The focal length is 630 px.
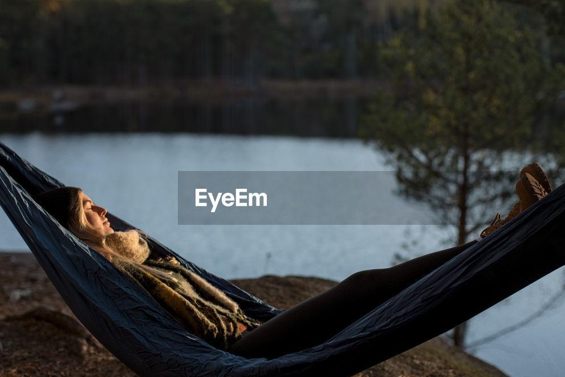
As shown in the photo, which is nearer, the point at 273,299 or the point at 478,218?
the point at 273,299

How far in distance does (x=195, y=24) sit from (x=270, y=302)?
31034 millimetres

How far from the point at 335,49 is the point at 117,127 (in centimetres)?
2066

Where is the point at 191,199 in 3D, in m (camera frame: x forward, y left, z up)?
(10.06, 1.44, -0.18)

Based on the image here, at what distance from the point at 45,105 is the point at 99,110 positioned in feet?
8.04

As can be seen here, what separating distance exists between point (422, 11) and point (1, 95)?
938 inches

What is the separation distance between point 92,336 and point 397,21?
35178 millimetres

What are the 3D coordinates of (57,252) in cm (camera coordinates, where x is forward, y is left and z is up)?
(174, 62, -18)

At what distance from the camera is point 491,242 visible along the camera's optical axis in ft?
4.77

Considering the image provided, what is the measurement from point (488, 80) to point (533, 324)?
220 cm

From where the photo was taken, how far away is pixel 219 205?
9990 mm

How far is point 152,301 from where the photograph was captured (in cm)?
171

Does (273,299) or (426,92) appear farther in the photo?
(426,92)

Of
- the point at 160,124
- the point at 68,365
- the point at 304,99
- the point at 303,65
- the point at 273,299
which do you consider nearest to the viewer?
the point at 68,365

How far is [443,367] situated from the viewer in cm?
265

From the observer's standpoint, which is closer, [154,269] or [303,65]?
[154,269]

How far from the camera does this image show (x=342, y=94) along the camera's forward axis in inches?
1268

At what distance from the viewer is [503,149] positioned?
512 centimetres

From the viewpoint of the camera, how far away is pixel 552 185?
4771 mm

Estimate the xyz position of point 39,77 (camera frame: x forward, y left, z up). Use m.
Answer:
(30.51, 11.66, 5.30)

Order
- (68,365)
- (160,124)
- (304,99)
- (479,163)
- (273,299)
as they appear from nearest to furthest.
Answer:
(68,365) < (273,299) < (479,163) < (160,124) < (304,99)

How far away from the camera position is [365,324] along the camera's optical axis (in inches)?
58.7

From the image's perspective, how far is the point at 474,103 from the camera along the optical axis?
5038 mm
